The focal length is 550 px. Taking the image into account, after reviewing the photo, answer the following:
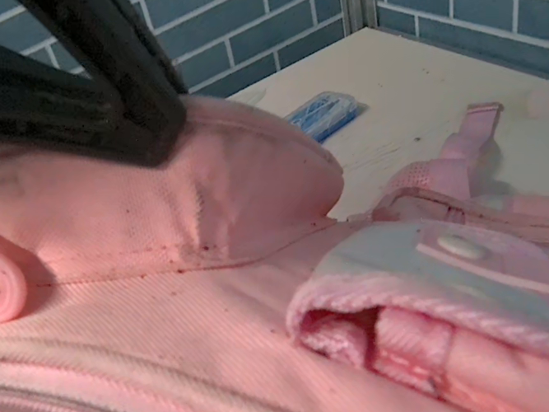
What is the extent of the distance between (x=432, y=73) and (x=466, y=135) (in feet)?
0.465

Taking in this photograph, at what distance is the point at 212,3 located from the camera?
76.1 cm

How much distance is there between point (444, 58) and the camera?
0.664 m

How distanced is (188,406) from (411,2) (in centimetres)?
74.2

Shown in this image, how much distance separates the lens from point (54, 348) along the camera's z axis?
107 millimetres

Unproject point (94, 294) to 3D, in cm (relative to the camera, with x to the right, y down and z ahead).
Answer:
(-4.2, 2.0, 12.3)

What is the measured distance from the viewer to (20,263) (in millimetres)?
126

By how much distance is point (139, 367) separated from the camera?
0.102 m

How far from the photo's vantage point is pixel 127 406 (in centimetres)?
9.7

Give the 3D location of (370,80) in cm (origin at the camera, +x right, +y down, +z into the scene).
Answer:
(9.8, -12.1, 66.9)

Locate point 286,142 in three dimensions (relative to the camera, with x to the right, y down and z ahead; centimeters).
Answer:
(0.2, -1.3, 14.2)

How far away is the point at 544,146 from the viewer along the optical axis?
49.1cm

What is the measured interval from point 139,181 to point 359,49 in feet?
2.147

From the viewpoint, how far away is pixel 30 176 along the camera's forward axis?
12.4cm

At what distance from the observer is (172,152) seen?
12.2 cm

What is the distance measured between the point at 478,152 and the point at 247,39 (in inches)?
15.60
